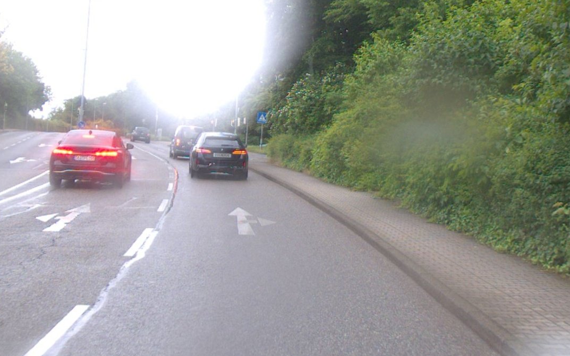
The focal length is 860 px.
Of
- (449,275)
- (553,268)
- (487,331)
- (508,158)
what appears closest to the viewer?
(487,331)

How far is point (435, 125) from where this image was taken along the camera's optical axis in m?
15.5

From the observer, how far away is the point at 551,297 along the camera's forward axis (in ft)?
25.4

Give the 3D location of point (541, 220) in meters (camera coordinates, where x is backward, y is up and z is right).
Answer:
(-10.43, -0.50, 3.14)

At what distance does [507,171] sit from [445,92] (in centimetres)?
469

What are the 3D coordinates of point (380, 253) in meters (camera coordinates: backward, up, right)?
(-11.19, -0.94, 1.25)

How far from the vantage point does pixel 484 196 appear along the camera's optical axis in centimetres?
1311

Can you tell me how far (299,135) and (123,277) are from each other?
31840 millimetres

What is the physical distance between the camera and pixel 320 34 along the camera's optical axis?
149ft

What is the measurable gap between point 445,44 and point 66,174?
396 inches

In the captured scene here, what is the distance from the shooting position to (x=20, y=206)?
17.1 metres

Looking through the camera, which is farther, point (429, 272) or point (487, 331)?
point (429, 272)

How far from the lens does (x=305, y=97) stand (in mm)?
37667

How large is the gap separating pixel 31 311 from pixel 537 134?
7405mm

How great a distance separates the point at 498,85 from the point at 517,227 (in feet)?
14.0

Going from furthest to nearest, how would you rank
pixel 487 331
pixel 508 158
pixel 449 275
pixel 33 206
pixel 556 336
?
pixel 33 206 > pixel 508 158 > pixel 449 275 > pixel 487 331 > pixel 556 336

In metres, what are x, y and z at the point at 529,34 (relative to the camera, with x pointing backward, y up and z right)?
(-13.70, 2.23, 3.97)

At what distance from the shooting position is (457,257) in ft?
33.9

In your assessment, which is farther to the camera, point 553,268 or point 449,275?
point 553,268

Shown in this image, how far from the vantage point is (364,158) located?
78.4ft

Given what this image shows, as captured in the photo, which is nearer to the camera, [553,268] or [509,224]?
[553,268]

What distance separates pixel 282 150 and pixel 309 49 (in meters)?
5.66

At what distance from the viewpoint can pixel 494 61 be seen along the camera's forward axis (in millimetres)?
15098
